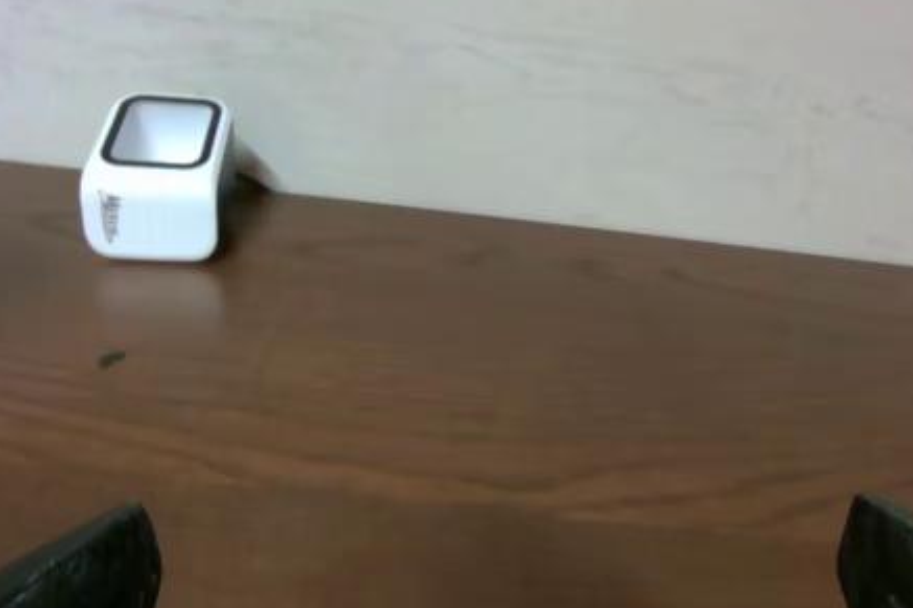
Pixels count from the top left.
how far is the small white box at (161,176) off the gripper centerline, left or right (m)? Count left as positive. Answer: 0.221
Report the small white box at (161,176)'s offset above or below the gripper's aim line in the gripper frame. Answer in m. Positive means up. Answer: -0.034
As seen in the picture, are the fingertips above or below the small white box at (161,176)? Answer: below
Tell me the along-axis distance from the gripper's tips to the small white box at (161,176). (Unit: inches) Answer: 14.8
